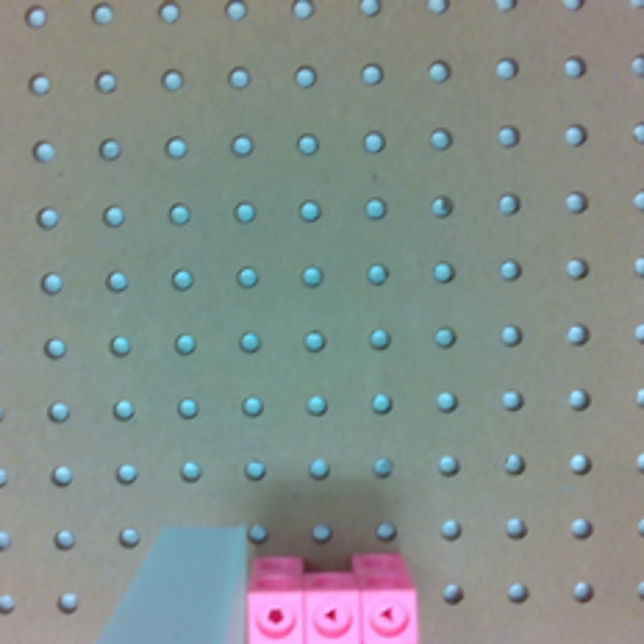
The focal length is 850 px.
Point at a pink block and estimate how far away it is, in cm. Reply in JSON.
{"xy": [331, 589], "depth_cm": 29.8}
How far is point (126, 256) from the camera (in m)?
0.33
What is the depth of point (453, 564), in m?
0.33
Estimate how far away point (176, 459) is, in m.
0.33
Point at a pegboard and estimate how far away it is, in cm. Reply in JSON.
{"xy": [337, 276], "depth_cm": 32.8}
